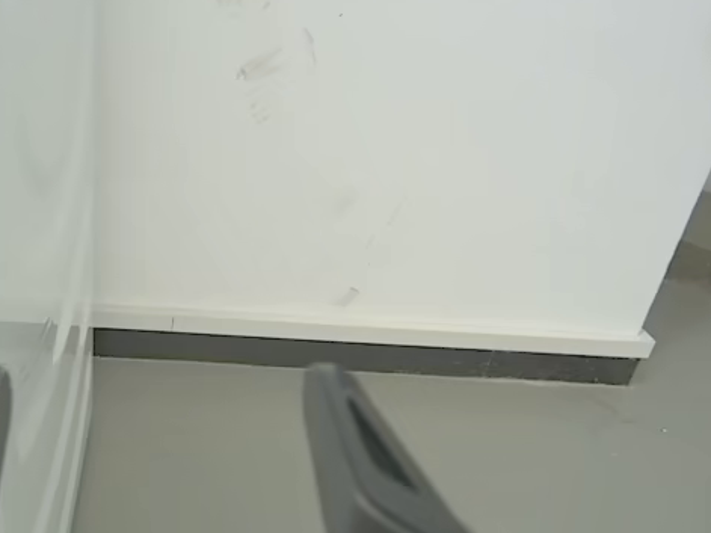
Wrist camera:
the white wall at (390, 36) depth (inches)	32.1
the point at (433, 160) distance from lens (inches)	34.7
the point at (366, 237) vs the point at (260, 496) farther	point at (366, 237)
